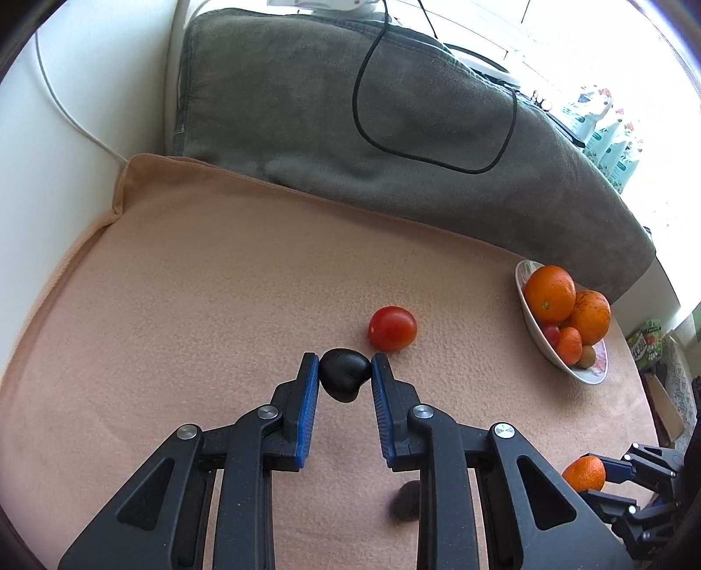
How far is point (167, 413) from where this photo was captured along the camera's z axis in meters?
0.111

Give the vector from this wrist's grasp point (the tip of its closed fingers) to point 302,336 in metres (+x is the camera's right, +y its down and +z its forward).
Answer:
(-0.027, -0.006, 0.039)

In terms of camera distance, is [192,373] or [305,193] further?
[305,193]

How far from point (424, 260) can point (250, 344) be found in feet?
0.598

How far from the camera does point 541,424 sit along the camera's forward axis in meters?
0.163

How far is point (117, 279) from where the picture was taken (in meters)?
0.148

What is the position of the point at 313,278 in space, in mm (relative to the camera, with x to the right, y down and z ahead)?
(-24, -10, 205)

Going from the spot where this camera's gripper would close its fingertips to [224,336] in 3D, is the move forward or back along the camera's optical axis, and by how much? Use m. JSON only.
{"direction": "forward", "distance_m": 0.022}

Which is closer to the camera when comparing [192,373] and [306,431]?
[306,431]

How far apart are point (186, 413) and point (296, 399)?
8.1 centimetres

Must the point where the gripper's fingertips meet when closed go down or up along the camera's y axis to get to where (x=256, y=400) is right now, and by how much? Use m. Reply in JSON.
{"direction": "down", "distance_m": 0.025}

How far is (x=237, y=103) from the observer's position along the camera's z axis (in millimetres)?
201

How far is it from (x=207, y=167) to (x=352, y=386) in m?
0.241

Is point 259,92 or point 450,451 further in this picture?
point 259,92

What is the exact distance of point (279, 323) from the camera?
0.171 m

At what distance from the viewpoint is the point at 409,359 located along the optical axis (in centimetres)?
18.1

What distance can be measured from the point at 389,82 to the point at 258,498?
26.2 centimetres

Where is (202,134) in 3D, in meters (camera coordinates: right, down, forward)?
(-0.148, -0.163, 0.217)

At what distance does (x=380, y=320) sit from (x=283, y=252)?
0.097m

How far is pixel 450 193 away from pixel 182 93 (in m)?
0.298

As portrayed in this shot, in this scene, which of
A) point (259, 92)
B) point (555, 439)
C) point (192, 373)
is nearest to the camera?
point (192, 373)

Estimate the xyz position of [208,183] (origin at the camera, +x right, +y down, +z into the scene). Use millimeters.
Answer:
(-136, -107, 228)

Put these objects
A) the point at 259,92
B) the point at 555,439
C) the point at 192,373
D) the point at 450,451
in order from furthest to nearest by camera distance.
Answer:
the point at 259,92, the point at 555,439, the point at 192,373, the point at 450,451

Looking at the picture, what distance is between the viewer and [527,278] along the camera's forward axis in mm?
266

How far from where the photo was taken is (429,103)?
0.185 metres

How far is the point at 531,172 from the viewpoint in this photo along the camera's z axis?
0.698 ft

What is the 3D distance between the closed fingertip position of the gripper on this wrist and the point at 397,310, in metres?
0.060
